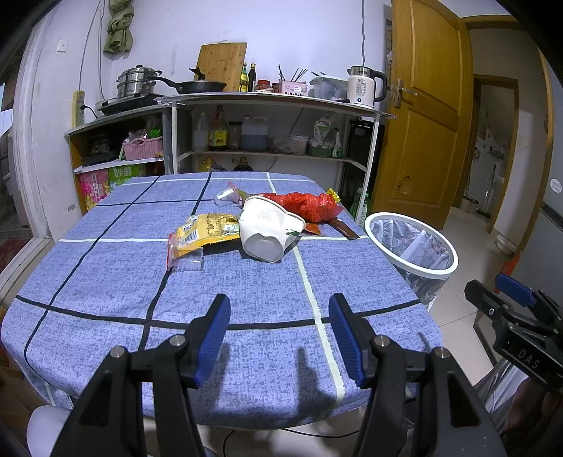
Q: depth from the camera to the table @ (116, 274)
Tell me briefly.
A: The camera is 21.4cm from the table @ (116, 274).
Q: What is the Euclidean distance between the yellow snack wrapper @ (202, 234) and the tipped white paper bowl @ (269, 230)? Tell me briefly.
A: My estimate is 8.6cm.
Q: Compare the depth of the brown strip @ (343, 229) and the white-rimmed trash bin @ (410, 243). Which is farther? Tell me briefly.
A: My answer is the white-rimmed trash bin.
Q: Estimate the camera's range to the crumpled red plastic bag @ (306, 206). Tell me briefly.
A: It's roughly 35.3cm from the lens.
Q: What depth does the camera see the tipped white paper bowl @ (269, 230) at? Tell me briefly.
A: Somewhere near 25.7cm.
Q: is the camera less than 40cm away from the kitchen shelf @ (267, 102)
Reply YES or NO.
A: NO
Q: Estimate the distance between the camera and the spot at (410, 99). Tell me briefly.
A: 86.4cm.
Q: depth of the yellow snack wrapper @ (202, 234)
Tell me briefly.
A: Estimated at 26.4cm.
